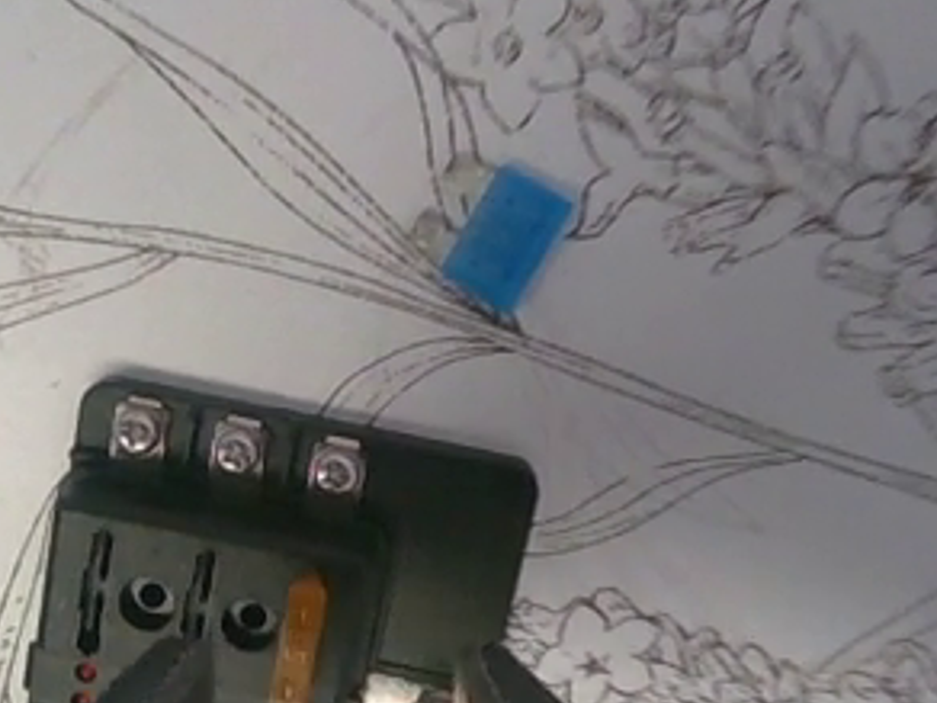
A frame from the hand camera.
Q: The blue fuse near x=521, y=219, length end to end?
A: 0.7 inches
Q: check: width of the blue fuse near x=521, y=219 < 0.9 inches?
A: yes
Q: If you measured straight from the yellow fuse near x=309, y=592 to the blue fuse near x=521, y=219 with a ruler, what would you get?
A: 2.4 inches
